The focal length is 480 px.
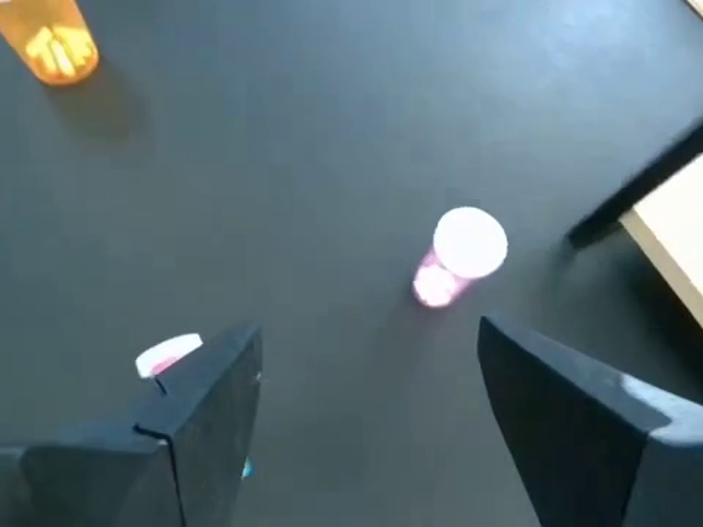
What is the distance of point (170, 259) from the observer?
0.773 feet

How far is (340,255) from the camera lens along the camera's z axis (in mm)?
243

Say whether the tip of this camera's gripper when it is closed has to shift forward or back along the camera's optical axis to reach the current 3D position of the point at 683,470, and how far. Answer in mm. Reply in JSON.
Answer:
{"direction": "back", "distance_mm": 55}

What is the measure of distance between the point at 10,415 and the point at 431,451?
18.6 centimetres

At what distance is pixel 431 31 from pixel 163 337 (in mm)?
244

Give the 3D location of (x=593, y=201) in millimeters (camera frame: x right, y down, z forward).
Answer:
(134, -34, 266)

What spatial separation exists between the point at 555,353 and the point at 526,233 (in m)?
0.183

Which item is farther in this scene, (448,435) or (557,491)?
(448,435)

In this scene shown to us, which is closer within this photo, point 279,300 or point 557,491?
point 557,491

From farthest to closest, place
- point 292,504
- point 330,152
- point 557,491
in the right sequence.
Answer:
point 330,152
point 292,504
point 557,491

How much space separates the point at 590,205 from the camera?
265 millimetres

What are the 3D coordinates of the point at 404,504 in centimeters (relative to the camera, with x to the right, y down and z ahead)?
(2.3, 10.3, 20.4)

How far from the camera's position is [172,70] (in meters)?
0.279

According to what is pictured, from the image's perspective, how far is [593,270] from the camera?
0.251m

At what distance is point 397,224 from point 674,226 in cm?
12.5

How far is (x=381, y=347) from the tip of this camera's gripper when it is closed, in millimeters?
120

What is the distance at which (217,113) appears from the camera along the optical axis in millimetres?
270

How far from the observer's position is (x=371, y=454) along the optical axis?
0.689 feet

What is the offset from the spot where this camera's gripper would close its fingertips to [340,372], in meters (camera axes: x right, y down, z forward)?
(-0.012, 0.032, 0.113)

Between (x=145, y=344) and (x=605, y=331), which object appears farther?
(x=605, y=331)

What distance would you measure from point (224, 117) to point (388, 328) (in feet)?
0.493

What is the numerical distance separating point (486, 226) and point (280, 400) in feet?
0.386

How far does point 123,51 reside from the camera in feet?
0.922

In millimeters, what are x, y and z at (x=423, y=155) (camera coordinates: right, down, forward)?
(40, -60, 269)

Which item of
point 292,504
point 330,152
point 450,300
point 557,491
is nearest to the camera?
point 557,491

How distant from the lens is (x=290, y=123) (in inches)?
10.65

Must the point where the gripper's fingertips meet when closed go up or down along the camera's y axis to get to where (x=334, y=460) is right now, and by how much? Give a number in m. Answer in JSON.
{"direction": "down", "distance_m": 0.068}
